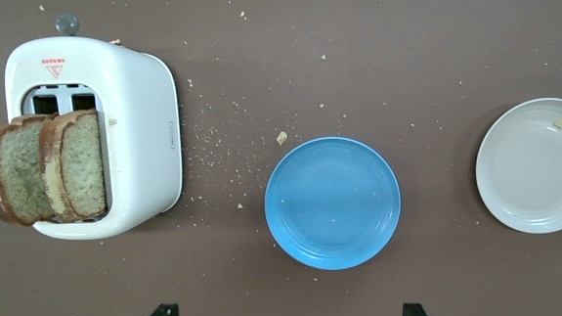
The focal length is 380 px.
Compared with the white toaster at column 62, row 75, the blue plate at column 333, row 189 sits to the right in the photo.
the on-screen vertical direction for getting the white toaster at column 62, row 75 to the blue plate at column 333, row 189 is down
